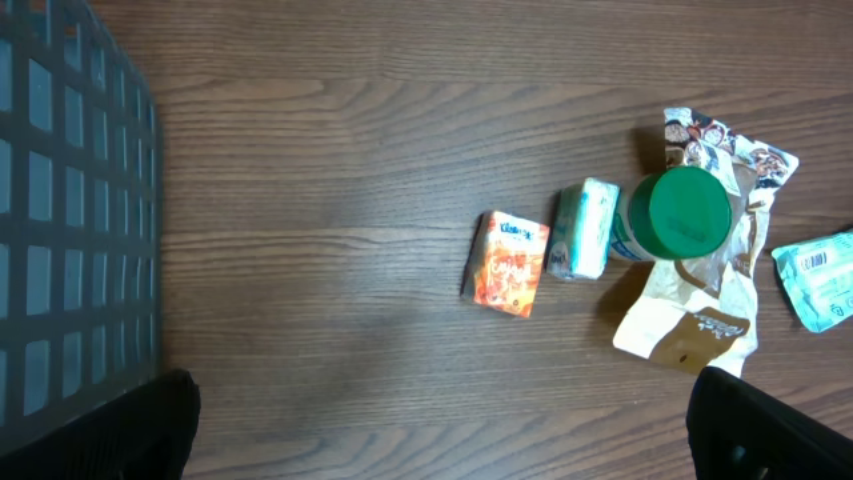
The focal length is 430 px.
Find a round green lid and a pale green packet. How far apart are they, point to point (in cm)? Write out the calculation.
Round green lid: at (680, 214), depth ≈ 29.9 cm
Pale green packet: at (816, 260), depth ≈ 38.4 cm
Difference across the image ≈ 17.7 cm
Depth difference = 38.4 − 29.9 = 8.5 cm
Straight-line distance = √(difference across the image² + depth difference²) = √(17.7² + 8.5²) = 19.6 cm
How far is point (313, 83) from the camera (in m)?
0.351
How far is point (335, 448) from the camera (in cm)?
33.5
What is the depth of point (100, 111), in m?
0.213
